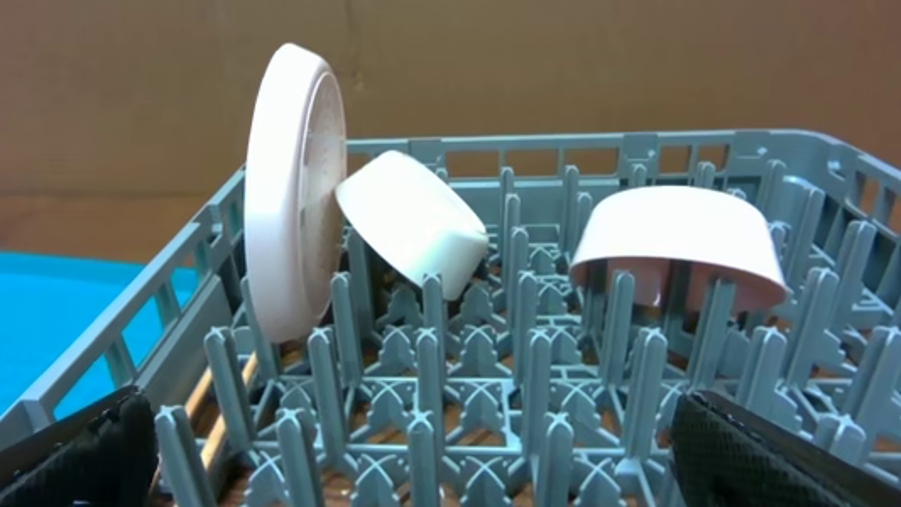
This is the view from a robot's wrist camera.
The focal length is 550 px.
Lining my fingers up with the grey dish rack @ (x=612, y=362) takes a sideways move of 116 millimetres to the right.
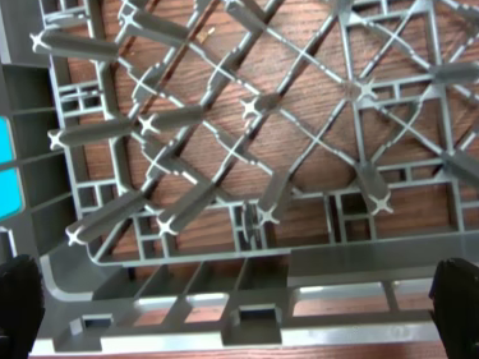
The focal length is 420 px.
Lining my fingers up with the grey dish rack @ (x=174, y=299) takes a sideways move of 39 millimetres to the left.
